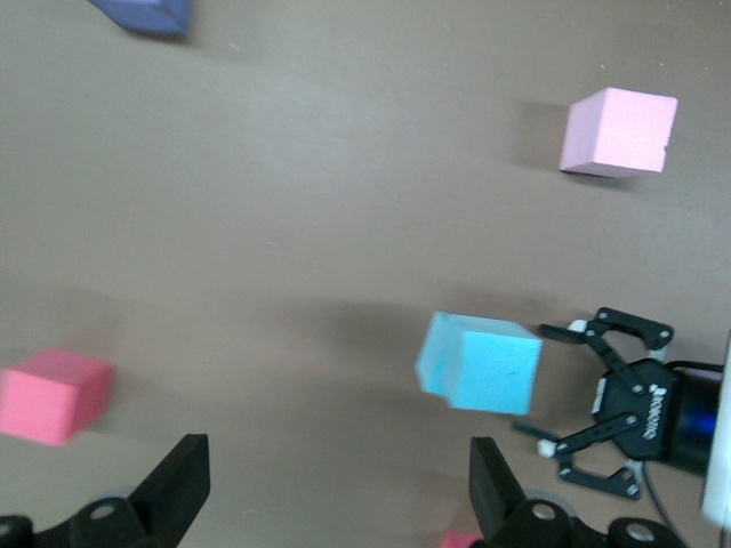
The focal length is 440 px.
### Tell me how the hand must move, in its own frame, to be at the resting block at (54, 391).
left: 26.3 cm; down: 5.4 cm; forward: 21.1 cm

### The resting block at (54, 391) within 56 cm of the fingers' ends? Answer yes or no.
yes

